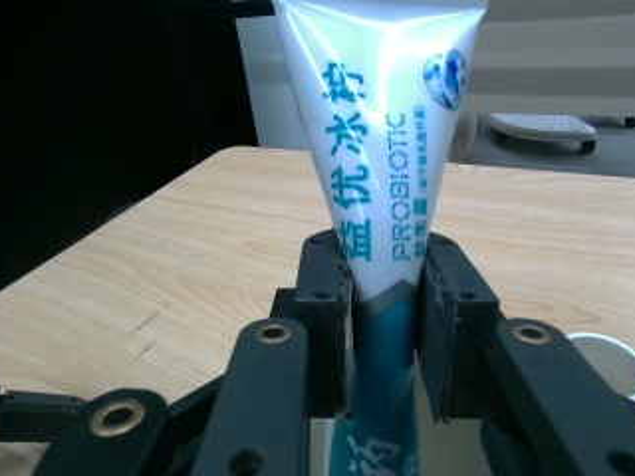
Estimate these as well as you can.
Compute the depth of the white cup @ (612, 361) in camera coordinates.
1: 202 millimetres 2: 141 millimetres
1
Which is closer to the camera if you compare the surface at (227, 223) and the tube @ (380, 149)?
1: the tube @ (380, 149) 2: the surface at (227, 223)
1
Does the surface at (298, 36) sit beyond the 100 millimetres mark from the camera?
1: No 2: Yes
1
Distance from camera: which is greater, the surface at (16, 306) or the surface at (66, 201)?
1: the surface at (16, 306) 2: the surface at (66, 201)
2
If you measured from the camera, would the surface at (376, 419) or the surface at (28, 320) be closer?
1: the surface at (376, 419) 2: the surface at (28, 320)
1
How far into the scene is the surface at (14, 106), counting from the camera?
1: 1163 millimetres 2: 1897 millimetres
1
